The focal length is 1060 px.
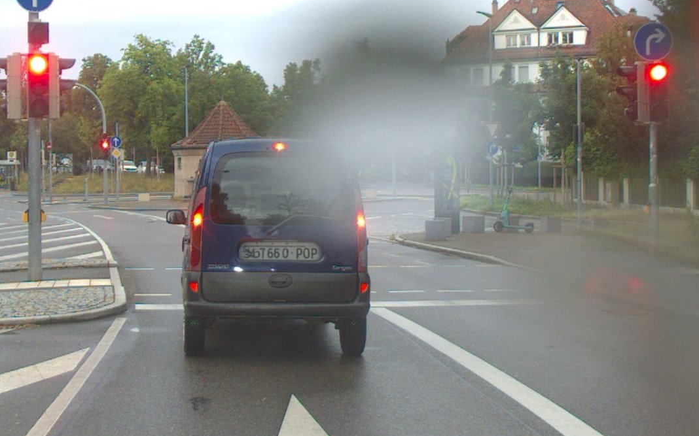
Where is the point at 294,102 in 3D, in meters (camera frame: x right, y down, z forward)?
(-4.19, -8.26, 79.44)

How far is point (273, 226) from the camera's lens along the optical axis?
8.75 meters

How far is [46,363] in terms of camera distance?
8.75 metres

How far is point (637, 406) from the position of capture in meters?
7.45

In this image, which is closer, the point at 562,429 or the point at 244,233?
the point at 562,429

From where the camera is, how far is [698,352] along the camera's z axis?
32.2 ft

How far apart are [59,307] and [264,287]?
387 centimetres

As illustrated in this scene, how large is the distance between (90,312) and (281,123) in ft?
224

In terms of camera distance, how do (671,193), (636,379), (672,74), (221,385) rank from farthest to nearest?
(671,193), (672,74), (636,379), (221,385)

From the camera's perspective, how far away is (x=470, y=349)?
32.5 ft

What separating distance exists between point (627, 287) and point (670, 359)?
5223 millimetres

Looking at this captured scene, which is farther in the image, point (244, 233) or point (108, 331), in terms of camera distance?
point (108, 331)

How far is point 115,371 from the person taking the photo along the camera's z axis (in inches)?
328

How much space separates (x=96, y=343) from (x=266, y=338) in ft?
5.21

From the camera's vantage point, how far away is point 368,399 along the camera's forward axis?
297 inches

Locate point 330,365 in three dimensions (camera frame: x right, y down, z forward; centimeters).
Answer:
(-16, 116, 876)

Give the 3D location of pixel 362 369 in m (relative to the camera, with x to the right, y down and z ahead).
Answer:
(0.11, 1.19, 8.74)

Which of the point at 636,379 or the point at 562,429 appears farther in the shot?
the point at 636,379

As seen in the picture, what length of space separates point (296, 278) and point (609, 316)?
481cm

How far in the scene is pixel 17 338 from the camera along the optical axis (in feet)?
33.0

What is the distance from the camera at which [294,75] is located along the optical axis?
79186mm

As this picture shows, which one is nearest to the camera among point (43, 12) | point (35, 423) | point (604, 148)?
point (35, 423)

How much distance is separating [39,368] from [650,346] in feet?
18.0
